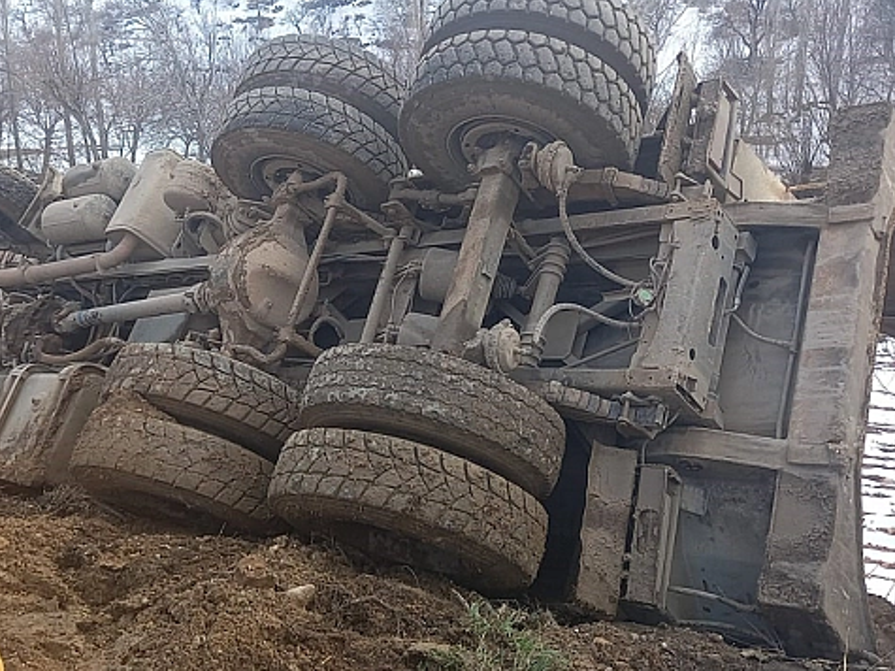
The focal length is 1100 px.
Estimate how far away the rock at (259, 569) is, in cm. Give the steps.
Edges: (236, 575), (274, 575)
Actual size: about 10.5 cm
Apparent size = 274 - 236 = 38 px
Distance from the camera = focal length * actual size / apparent size = 1100 * 10.5 / 38 = 303.9 cm
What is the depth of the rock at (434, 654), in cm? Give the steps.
Edges: (404, 652), (457, 656)
Actual size: about 12.5 cm
Apparent size = sqrt((457 - 404)^2 + (656 - 652)^2) = 53 px
Distance from the camera = focal length * actual size / apparent size = 1100 * 12.5 / 53 = 259.4 cm
